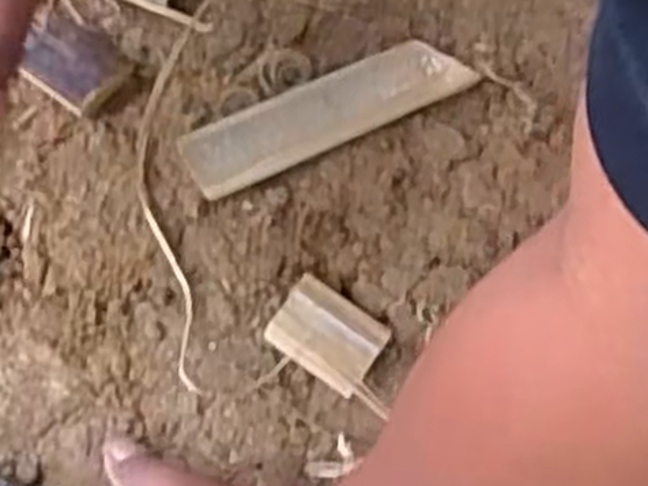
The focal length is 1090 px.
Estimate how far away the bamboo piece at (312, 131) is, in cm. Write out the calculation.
Opposite edges: (189, 177), (458, 60)
Real span ≈ 14.4 cm
Span in the image = sqrt((458 - 189)^2 + (177 - 60)^2) = 293 px
Distance = focal length * real span / span in the image = 1090 * 14.4 / 293 = 53.6 cm
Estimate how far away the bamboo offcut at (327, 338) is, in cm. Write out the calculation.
Opposite edges: (279, 306), (372, 370)
Real span ≈ 5.1 cm
Span in the image = sqrt((372 - 279)^2 + (370 - 306)^2) = 113 px
Distance = focal length * real span / span in the image = 1090 * 5.1 / 113 = 49.2 cm
